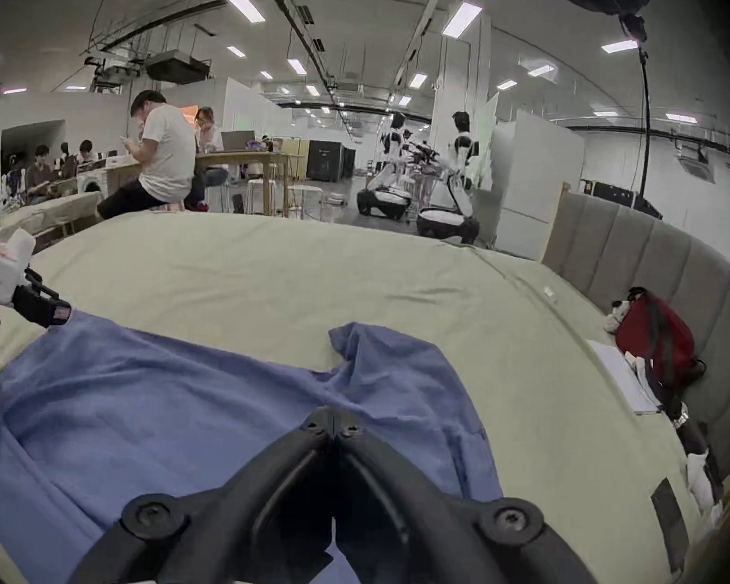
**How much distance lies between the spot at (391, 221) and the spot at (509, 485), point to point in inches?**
137.4

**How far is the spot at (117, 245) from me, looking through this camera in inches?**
20.2

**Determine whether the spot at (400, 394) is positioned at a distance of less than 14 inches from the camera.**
Yes.

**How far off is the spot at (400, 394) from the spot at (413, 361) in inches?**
2.1

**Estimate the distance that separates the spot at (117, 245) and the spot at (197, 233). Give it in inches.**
10.4

